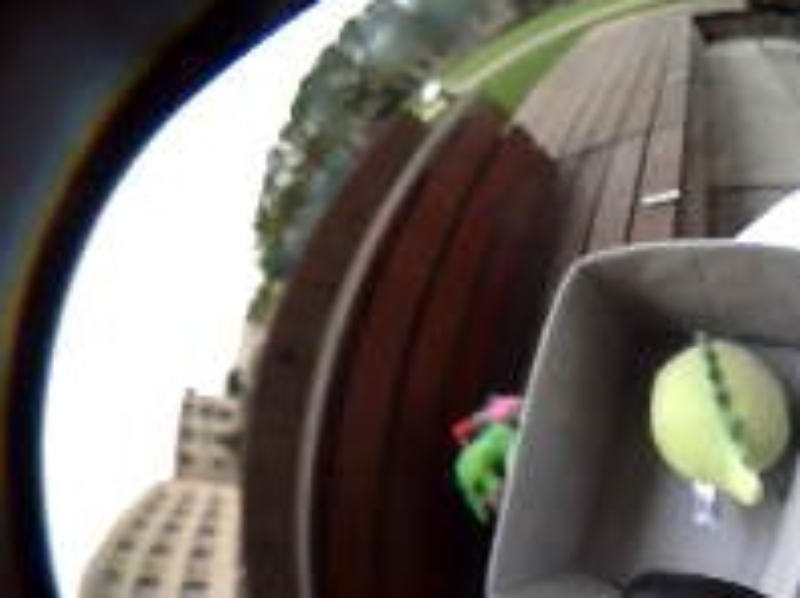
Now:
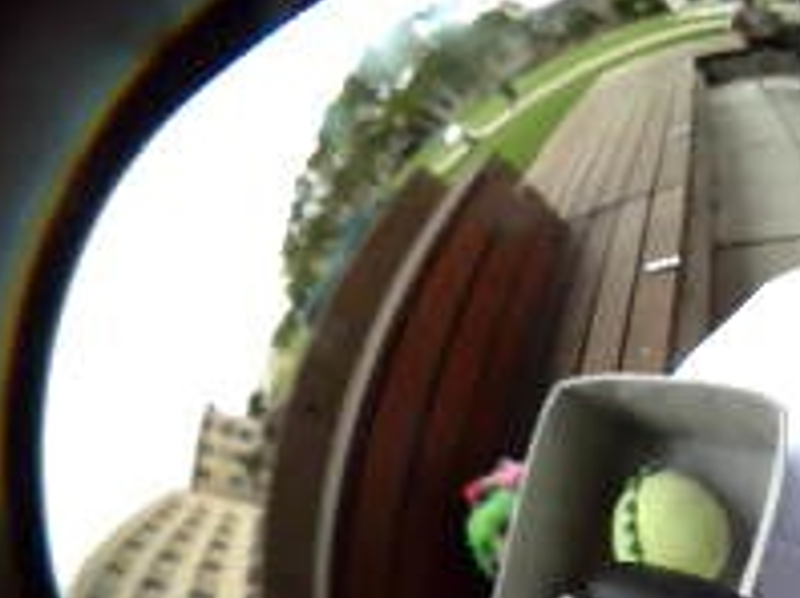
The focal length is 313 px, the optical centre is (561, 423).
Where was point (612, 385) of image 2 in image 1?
[640, 259]
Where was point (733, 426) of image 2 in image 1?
[772, 311]
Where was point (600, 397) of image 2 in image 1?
[625, 278]
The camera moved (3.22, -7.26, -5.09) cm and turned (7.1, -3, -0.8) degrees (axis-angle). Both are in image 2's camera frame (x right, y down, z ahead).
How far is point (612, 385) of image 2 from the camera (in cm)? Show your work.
Same point in image 1: (640, 259)
Lens distortion: too large to triangulate
Depth ~ 33.1 cm
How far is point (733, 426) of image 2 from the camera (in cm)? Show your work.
Same point in image 1: (772, 311)
Lens distortion: too large to triangulate
Depth ~ 29.3 cm
